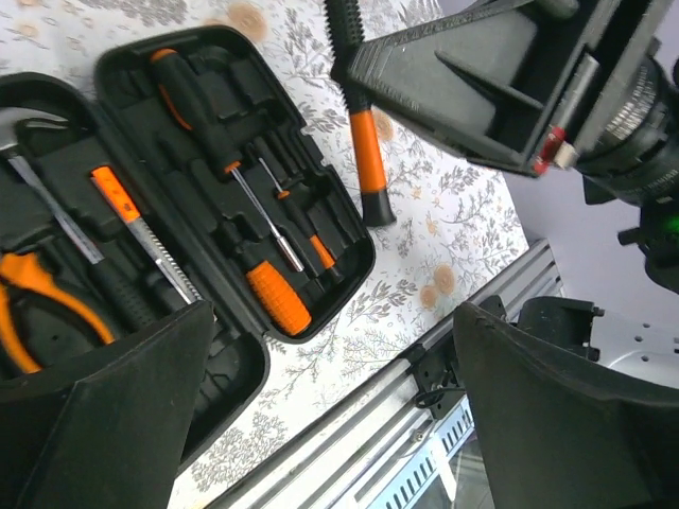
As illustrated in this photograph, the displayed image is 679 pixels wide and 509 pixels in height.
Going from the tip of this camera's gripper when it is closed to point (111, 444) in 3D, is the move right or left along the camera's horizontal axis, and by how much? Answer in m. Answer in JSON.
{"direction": "left", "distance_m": 0.043}

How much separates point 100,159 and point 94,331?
0.111 m

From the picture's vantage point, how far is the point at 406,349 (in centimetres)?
46.2

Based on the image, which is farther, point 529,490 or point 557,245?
point 557,245

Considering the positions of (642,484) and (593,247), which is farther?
(593,247)

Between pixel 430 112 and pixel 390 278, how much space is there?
0.306 m

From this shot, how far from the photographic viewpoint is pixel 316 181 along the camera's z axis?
0.382 meters

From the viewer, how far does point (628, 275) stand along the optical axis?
64.9cm

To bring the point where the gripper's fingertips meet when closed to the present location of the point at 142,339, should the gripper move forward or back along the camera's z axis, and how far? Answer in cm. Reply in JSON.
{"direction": "back", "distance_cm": 4.5}

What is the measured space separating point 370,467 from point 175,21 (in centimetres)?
43.9

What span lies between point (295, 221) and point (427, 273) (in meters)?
0.204

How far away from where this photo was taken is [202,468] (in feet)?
0.981

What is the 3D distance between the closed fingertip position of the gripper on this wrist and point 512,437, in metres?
0.072

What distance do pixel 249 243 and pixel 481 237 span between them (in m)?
0.376

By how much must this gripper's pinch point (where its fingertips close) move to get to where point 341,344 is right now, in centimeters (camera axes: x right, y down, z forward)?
(0.3, 6.2, 24.9)

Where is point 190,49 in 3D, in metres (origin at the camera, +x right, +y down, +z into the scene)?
(-0.119, -0.166, 0.321)

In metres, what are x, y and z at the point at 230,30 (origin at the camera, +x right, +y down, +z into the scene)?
(-0.093, -0.192, 0.341)

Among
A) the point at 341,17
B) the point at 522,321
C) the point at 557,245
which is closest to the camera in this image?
the point at 341,17

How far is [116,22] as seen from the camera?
0.317m

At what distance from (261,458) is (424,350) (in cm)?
21.6

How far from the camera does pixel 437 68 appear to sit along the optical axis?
0.158 meters

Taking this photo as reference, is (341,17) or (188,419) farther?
(341,17)

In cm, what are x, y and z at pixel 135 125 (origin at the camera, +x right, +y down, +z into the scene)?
(-14.8, -9.6, 29.3)

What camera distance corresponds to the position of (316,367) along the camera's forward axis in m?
0.376

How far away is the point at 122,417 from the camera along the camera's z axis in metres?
0.086

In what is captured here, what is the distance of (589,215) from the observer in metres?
0.655

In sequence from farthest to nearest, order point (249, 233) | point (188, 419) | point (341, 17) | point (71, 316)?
point (249, 233) > point (71, 316) > point (341, 17) > point (188, 419)
